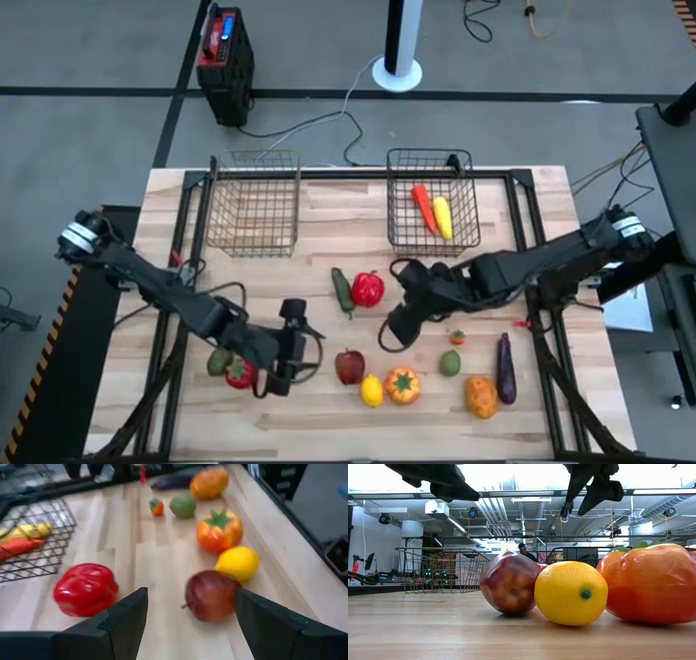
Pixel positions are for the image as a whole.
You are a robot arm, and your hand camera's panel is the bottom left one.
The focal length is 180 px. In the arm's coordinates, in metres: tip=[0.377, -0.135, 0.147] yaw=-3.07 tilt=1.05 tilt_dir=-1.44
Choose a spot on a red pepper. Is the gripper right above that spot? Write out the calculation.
Red pepper: pixel (86, 588)
Where the gripper would land: (197, 655)
Gap right in the picture ~ -0.144 m
Gap up in the picture ~ 0.072 m
Picture right, in the arm's axes = (cos(yaw), sin(yaw)) = (cos(-3.07), sin(-3.07)) = (-0.997, -0.072)
Picture up, in the arm's axes = (-sin(yaw), cos(yaw)) = (0.072, -0.997)
Move = gap right * picture right + gap up * picture up = -0.144 * (-0.997, -0.072) + 0.072 * (0.072, -0.997) = (0.149, -0.061) m
Goal = tip + move = (0.377, -0.135) + (0.149, -0.061) = (0.526, -0.196) m
Length of the move = sqrt(0.149**2 + (-0.061)**2) = 0.161 m
Lined up (within 0.02 m)? 0.161 >= 0.02, so no
